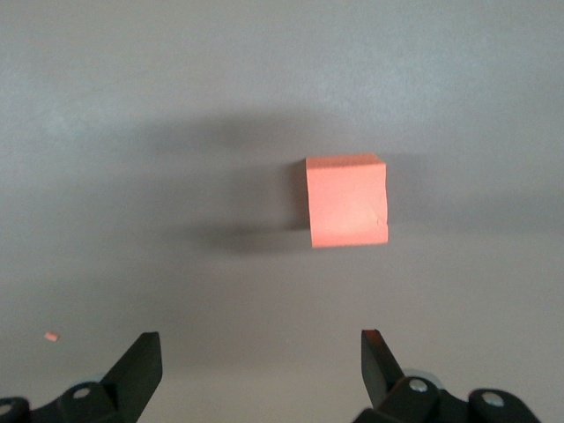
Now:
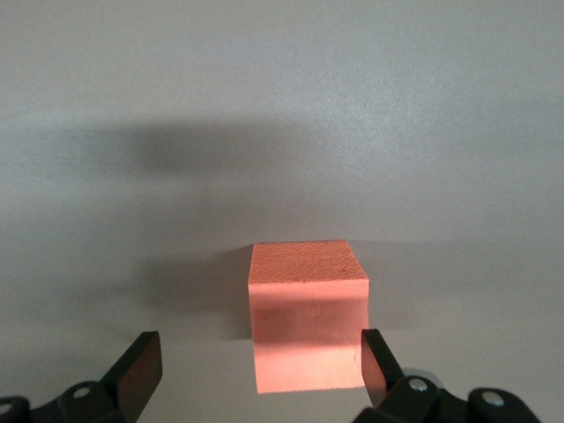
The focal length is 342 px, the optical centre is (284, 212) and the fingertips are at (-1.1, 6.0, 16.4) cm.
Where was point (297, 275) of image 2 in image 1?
[337, 164]
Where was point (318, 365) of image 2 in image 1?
[355, 225]
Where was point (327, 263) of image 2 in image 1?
[358, 160]
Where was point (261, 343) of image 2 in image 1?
[316, 209]
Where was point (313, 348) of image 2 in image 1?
[351, 213]
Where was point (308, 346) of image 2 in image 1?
[346, 212]
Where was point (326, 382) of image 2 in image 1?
[358, 238]
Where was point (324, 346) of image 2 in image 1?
[356, 212]
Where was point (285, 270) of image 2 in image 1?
[330, 164]
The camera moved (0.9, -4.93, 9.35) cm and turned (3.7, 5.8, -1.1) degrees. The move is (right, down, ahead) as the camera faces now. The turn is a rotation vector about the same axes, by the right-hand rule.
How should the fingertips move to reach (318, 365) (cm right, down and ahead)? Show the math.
In image 1: (355, 225)
Lens distortion: small
Without the rotation = (355, 225) rotated by (-3.7, -5.8, 1.1) degrees = (319, 248)
Shift in y = 248 - 365 = -117 px
Pixels from centre = 248 - 212 = 36 px
Depth = (focal length · move down - pixels from centre · move ahead) / shift = (342 · (-4.93) - 36 · 9.35) / (-117) = (-1686.06 - 336.6) / (-117) = -2022.66 / (-117) = 17.3 cm
Right of the camera = (x - centre x) · depth / focal length = (318 - 284) · 17.3 / 342 = 1.7 cm
Down from the camera = (y - centre y) · depth / focal length = (365 - 212) · 17.3 / 342 = 7.7 cm
Offset = (right, down, depth) - fingertips = (1.7, 7.7, 17.3) - (-1.1, 6.0, 16.4) = (2.8, 1.7, 0.9) cm
Between the fingers? no
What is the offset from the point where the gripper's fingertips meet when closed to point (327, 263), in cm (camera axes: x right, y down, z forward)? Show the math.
In image 1: (358, 160)
Lens distortion: small
Without the rotation = (358, 160) rotated by (-3.7, -5.8, 1.1) degrees = (323, 184)
Shift in y = 184 - 263 = -79 px
Pixels from centre = 184 - 212 = -28 px
Depth = (focal length · move down - pixels from centre · move ahead) / shift = (342 · (-4.93) - (-28) · 9.35) / (-79) = (-1686.06 - (-261.8)) / (-79) = -1424.26 / (-79) = 18.0 cm
Right of the camera = (x - centre x) · depth / focal length = (327 - 284) · 18.0 / 342 = 2.3 cm
Down from the camera = (y - centre y) · depth / focal length = (263 - 212) · 18.0 / 342 = 2.7 cm
Offset = (right, down, depth) - fingertips = (2.3, 2.7, 18.0) - (-1.1, 6.0, 16.4) = (3.4, -3.3, 1.6) cm
Between the fingers? no
